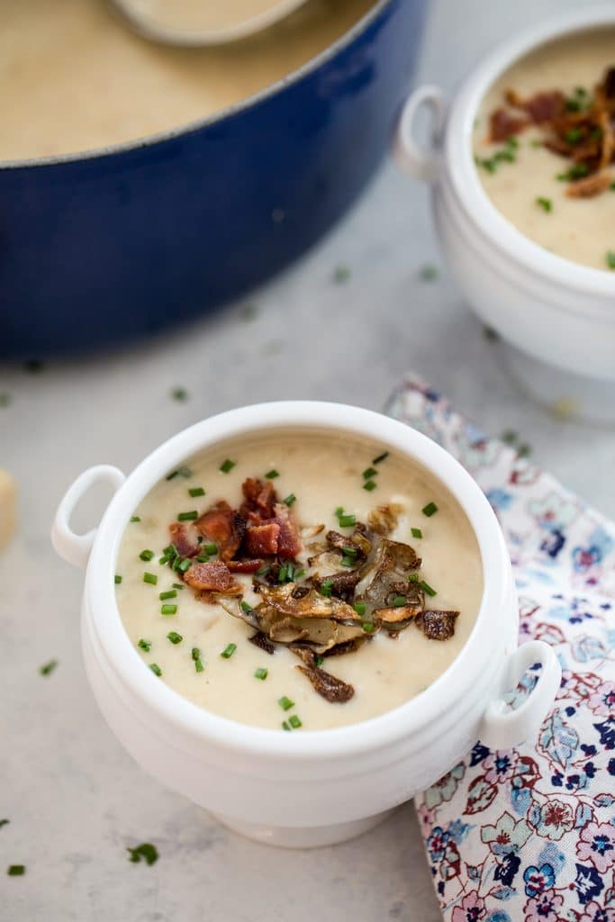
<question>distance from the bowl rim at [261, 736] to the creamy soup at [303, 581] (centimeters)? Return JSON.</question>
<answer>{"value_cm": 6}</answer>
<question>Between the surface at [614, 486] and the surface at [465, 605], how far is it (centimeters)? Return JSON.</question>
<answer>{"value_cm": 18}</answer>
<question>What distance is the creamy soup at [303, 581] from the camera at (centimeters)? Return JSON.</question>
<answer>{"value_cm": 54}</answer>
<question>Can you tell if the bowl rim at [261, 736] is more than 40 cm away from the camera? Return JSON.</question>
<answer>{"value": true}</answer>
